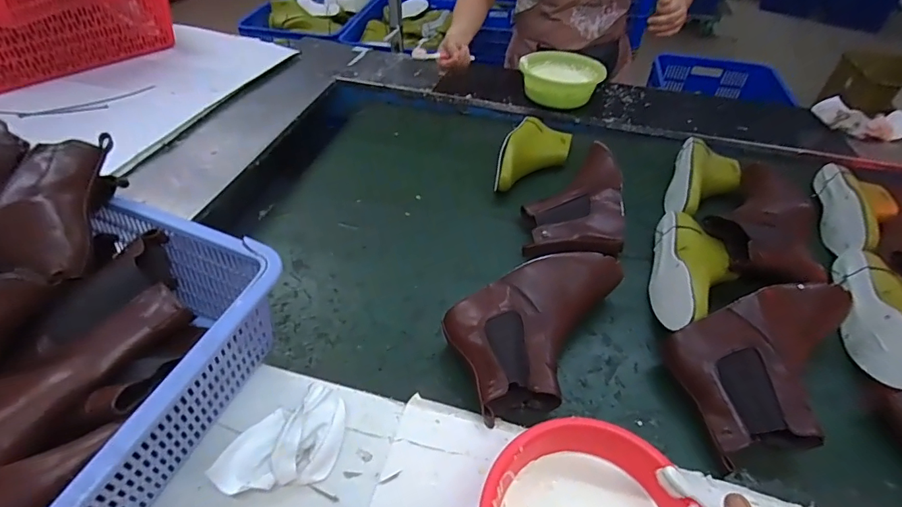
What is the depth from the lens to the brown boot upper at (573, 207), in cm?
79.1
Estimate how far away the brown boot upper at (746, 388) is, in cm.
55.4
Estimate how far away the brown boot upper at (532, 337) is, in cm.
58.9
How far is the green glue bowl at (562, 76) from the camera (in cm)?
107.5
